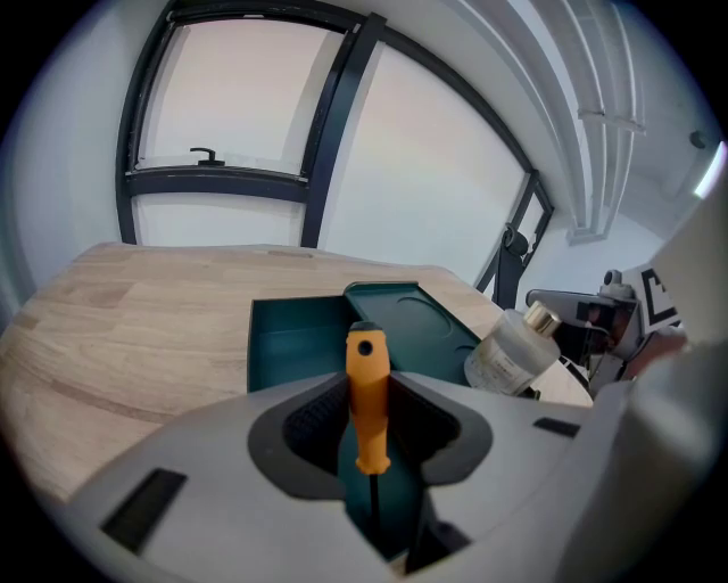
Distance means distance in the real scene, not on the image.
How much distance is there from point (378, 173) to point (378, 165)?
3.7 cm

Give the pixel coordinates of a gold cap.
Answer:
(543, 321)

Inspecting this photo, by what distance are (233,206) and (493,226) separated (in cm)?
174.2

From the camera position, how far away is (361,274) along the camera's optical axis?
42.7 cm

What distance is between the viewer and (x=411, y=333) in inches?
6.83

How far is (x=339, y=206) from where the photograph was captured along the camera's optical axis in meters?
0.739

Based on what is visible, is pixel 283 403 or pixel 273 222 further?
pixel 273 222

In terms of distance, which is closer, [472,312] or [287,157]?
[472,312]

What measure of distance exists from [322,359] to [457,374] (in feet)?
0.462

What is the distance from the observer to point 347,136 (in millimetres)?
570

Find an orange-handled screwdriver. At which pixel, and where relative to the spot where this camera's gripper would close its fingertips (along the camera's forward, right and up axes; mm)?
(366,382), offset (-8, -7, -5)

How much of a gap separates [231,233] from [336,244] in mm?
484

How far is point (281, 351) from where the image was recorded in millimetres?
178

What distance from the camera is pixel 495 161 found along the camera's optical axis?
850 millimetres

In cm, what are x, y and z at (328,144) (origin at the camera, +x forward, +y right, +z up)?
(50.2, -13.3, 53.0)

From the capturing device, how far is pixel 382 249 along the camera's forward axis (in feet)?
3.149

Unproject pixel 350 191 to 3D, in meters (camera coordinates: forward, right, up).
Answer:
(0.719, -0.064, 0.451)

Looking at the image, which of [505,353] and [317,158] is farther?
[317,158]

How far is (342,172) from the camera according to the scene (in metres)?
0.656
